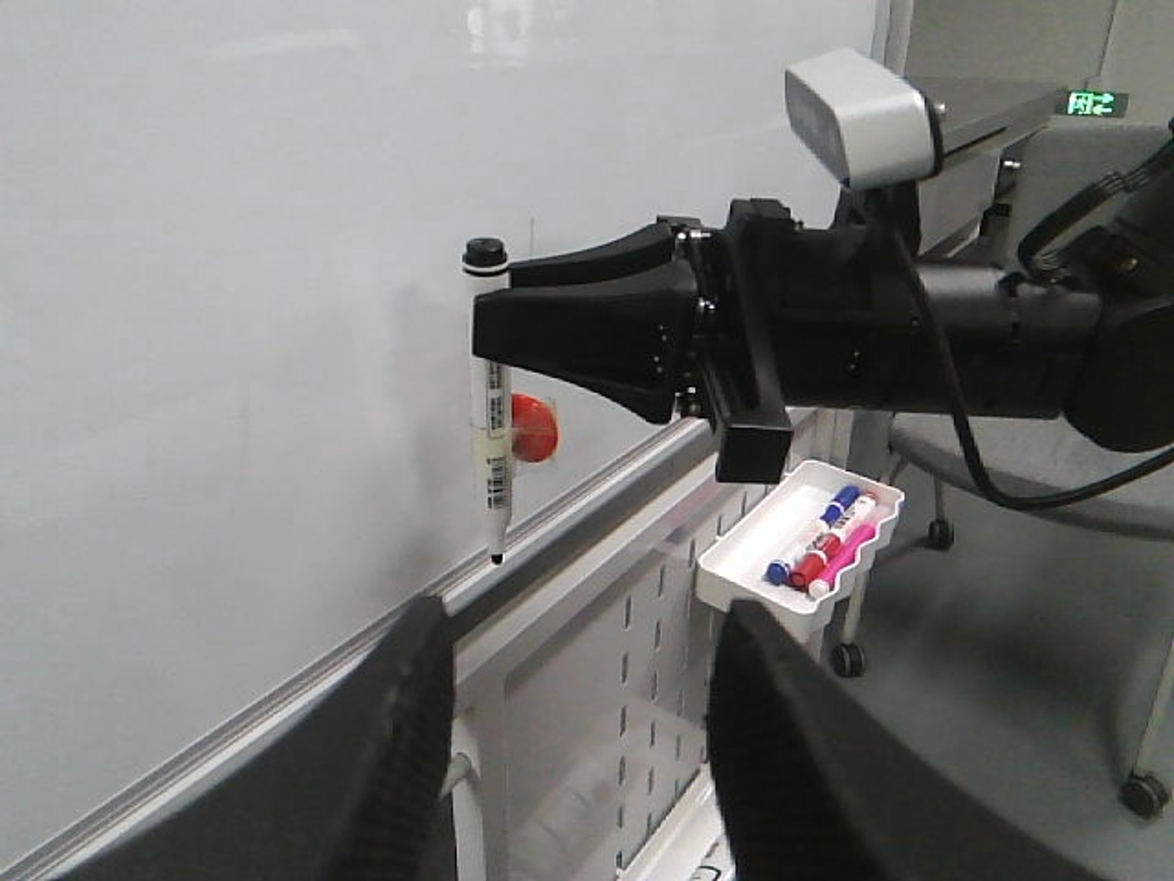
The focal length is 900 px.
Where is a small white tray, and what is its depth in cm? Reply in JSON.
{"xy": [730, 569], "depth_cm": 62.4}
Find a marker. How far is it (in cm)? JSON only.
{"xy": [487, 265], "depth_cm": 29.1}
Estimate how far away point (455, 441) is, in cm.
36.7
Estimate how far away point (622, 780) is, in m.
0.607
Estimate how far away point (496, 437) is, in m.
0.322
